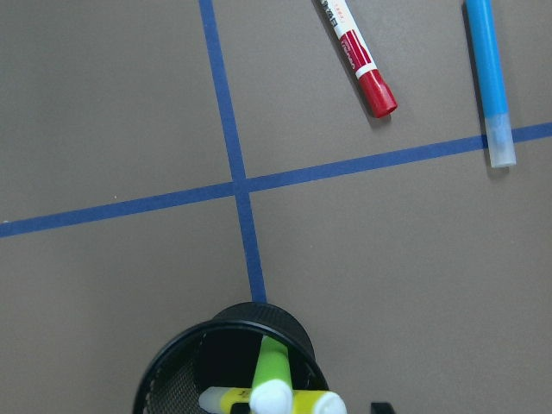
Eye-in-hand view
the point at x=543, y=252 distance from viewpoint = 10.7 in
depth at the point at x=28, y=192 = 11.4 in
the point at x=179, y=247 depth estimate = 11.1 in
